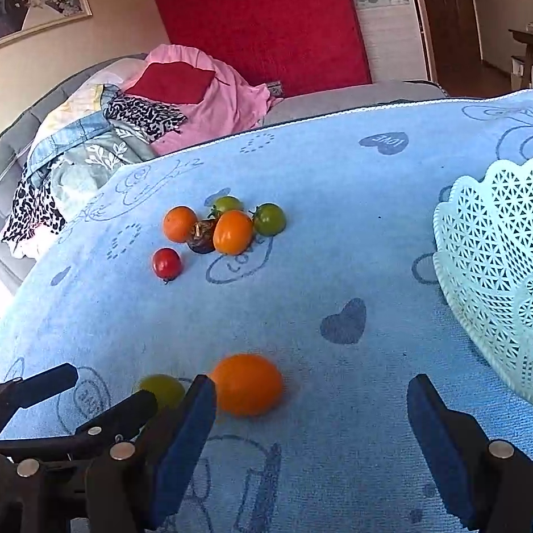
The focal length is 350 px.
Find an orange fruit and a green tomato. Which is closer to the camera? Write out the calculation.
Orange fruit: at (248, 380), depth ≈ 18.8 cm
Green tomato: at (270, 221), depth ≈ 31.0 cm
Comparison: 18.8 < 31.0
Closer: orange fruit
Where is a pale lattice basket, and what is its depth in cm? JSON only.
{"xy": [528, 238], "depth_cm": 21.2}
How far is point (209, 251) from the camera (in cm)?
33.1
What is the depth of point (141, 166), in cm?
60.7
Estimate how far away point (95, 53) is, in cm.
179.9
